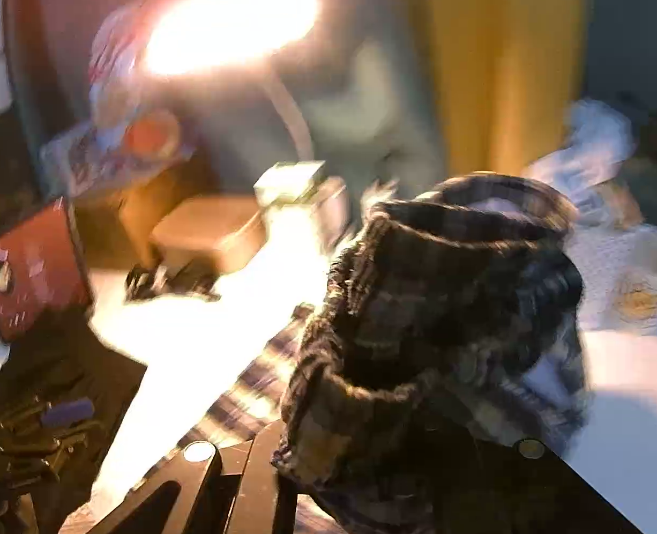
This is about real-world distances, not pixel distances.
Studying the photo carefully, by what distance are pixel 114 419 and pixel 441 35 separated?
0.489 meters

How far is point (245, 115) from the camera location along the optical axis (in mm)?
384

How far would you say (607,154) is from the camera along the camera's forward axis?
22.4 cm

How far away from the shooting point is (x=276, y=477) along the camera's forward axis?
66 millimetres

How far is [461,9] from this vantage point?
8.40 inches

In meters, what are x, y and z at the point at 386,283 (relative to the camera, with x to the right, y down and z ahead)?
(0.012, 0.003, 0.067)

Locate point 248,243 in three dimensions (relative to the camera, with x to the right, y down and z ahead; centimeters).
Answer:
(-10.8, -3.2, 43.7)

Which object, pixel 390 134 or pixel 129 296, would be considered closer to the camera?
pixel 390 134

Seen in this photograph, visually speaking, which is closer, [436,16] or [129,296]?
[436,16]

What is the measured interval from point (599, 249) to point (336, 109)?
290 millimetres

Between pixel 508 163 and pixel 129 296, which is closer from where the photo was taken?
pixel 508 163

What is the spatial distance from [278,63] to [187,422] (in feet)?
1.171

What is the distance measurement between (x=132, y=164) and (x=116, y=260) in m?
0.153

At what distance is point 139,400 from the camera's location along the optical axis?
285 millimetres

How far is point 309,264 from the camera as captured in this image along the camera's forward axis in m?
0.419

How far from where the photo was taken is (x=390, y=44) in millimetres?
237

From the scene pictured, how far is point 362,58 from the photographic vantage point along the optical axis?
0.254 meters
